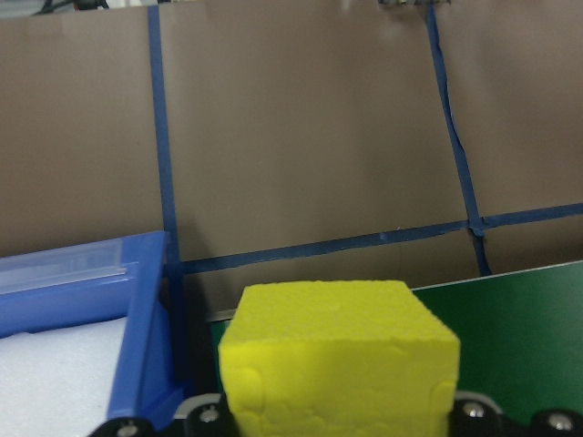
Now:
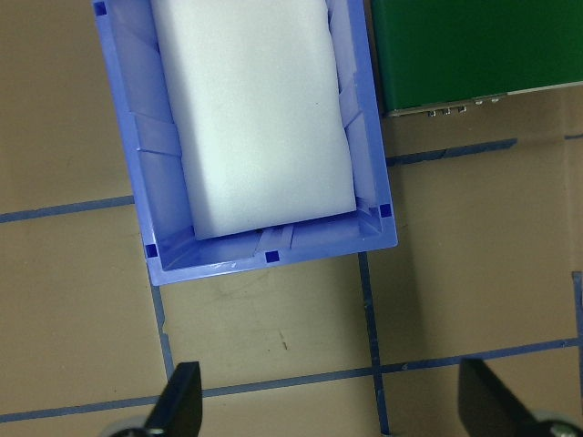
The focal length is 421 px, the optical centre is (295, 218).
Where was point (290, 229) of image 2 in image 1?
out of view
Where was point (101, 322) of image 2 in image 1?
out of view
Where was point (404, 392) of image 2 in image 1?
out of view
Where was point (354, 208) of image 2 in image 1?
out of view
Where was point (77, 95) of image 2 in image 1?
out of view
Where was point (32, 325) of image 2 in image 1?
out of view
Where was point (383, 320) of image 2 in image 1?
out of view
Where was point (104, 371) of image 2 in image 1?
out of view
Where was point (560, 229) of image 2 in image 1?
out of view
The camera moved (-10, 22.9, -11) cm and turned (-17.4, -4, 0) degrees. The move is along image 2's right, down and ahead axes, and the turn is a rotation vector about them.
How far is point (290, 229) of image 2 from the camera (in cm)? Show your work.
Match in image 1: out of view, so can't triangulate
Estimated depth ≈ 44.8 cm
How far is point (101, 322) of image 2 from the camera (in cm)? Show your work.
Match in image 1: out of view, so can't triangulate
Estimated depth ≈ 52.0 cm
